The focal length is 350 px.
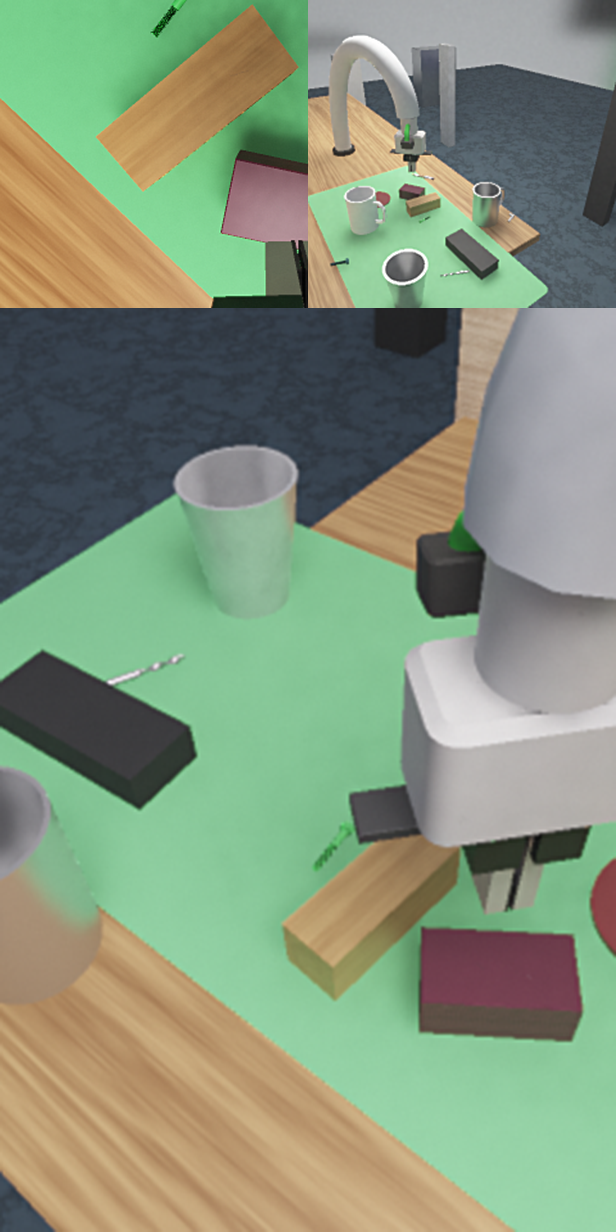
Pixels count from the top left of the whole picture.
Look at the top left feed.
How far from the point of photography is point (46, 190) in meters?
0.25

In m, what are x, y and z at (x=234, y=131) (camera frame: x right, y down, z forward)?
(0.049, -0.013, 0.206)

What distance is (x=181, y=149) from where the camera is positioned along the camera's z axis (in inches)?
7.08

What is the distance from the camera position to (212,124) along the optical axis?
0.17m

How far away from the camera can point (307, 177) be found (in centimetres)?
16.4

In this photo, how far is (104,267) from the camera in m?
0.25

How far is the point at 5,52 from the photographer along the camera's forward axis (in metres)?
0.24

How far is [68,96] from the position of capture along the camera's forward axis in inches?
9.23

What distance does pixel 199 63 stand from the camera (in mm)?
171

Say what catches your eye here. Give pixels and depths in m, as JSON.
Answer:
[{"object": "block", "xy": [198, 98], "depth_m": 0.173}, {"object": "box", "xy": [297, 203], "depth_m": 0.167}, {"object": "bolt", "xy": [177, 4], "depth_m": 0.200}]
